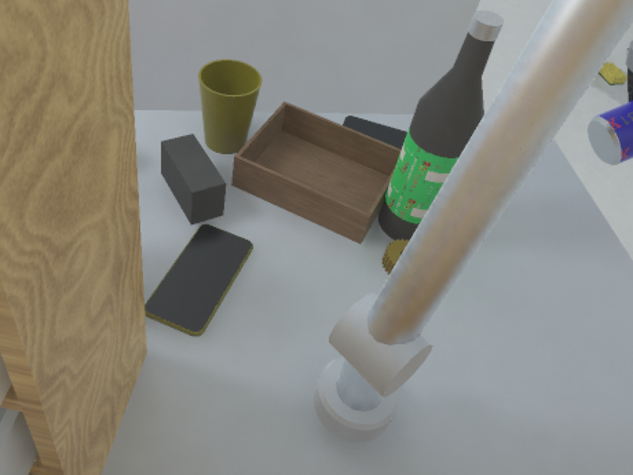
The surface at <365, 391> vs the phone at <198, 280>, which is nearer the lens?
surface at <365, 391>
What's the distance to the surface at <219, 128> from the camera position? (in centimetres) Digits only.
84.1
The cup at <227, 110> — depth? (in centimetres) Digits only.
81.3
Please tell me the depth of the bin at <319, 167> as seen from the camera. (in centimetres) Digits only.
89.2
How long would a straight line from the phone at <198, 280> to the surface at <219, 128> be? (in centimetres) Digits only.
23.0
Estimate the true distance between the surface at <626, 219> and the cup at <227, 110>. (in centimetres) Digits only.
158.9
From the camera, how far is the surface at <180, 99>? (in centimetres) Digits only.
132.1
